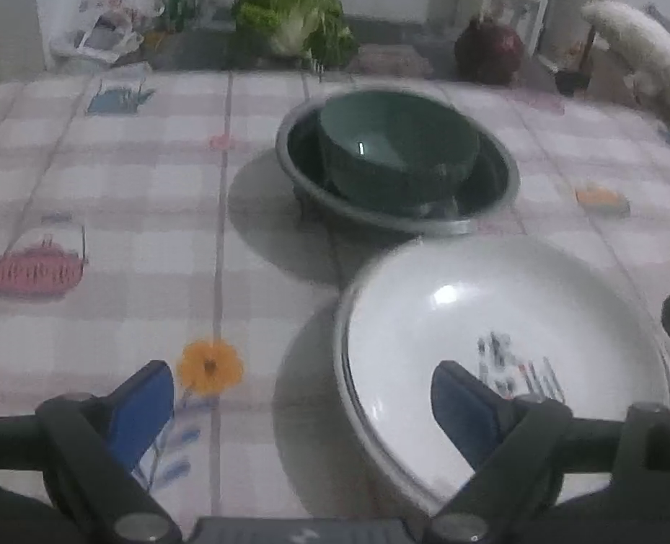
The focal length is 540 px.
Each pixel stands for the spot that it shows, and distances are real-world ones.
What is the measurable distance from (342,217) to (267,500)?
0.185 m

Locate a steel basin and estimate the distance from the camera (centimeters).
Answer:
[492, 185], 37.3 centimeters

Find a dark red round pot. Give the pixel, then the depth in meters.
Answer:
[488, 49], 0.662 meters

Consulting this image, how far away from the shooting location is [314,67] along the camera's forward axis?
2.203ft

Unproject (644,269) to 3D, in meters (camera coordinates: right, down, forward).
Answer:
(0.252, 0.001, 0.386)

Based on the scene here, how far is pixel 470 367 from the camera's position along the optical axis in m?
0.290

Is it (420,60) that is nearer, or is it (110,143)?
(110,143)

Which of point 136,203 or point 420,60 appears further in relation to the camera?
point 420,60

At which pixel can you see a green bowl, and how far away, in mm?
(398, 146), 418 mm

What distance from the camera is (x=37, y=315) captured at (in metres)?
0.289

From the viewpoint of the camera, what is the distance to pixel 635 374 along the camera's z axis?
10.99 inches

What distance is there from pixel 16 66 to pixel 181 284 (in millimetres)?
1638

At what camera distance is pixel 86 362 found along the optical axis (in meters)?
0.272

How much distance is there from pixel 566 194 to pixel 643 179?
12.4cm

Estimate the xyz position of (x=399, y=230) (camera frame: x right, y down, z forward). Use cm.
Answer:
(3.8, -2.4, 31.6)

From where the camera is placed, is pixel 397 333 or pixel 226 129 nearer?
pixel 397 333

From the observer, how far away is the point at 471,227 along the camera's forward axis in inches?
12.79

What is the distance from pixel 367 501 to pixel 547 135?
42.5 centimetres

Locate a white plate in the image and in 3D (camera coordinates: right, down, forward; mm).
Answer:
(500,330), at (99, 35, 310)

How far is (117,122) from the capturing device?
0.440m

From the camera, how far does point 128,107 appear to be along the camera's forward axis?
459 mm
